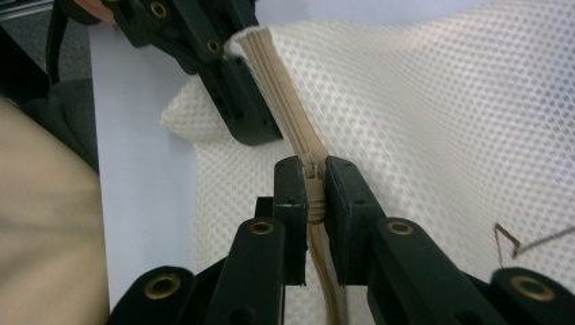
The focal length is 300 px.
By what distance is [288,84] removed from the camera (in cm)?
12.2

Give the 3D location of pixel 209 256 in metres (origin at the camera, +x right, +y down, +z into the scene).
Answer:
(-0.036, 0.044, 0.137)

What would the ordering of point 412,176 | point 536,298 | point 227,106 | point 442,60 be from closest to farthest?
point 536,298 < point 412,176 < point 227,106 < point 442,60

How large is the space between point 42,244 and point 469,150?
265mm

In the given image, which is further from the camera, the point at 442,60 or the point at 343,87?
the point at 442,60

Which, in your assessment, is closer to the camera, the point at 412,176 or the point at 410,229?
the point at 410,229

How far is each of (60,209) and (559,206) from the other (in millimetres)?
298

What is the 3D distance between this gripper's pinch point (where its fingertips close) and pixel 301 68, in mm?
47

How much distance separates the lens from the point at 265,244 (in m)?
0.06

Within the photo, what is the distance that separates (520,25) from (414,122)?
0.284 feet

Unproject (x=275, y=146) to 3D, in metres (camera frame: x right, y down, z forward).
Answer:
(-0.005, -0.007, 0.145)

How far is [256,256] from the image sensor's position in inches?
2.33

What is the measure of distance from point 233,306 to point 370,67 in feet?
0.44

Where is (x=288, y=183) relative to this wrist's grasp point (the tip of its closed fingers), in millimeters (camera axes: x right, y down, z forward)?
(-8, -1, -29)

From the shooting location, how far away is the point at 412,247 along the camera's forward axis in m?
0.06

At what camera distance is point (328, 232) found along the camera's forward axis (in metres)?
0.09

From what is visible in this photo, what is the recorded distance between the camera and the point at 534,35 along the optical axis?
15.5 centimetres

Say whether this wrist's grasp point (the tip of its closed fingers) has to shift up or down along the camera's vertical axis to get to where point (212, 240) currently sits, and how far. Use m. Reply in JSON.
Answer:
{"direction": "down", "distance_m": 0.031}

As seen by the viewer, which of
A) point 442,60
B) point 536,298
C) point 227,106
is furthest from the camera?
point 442,60

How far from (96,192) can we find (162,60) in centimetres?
11.9

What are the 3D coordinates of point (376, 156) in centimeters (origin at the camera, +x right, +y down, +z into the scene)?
(3.2, -0.2, 10.6)

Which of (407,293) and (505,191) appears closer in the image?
(407,293)

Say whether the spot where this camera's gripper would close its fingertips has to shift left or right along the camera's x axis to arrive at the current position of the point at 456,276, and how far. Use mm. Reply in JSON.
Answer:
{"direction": "right", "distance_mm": 22}

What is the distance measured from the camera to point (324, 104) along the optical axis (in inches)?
4.41

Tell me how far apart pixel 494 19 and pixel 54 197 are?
11.86 inches

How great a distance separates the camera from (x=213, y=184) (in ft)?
0.52

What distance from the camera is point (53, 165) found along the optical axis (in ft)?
0.71
